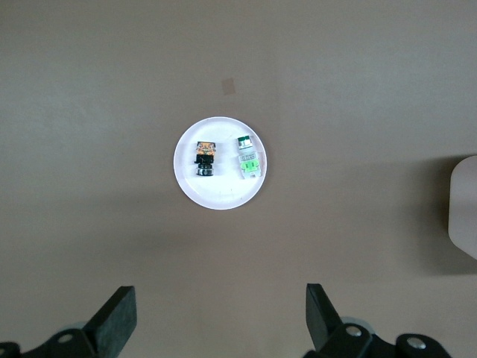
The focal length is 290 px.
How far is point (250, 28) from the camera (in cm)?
54.5
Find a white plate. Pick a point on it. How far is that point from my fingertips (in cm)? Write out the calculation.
Where the fingertips would meet: pixel (222, 291), depth ≈ 16.4 cm
White plate: pixel (224, 190), depth ≈ 59.8 cm
Ahead = object depth - fingertip depth = 59.8 - 16.4 = 43.4 cm
Right of the fingertips ≈ -2.3 cm
Down from the fingertips ≈ -4.5 cm
Distance = sqrt(ahead^2 + right^2 + down^2) = sqrt(43.4^2 + (-2.3)^2 + (-4.5)^2) = 43.7 cm
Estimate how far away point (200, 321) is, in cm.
64.7
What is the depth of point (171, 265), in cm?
62.7
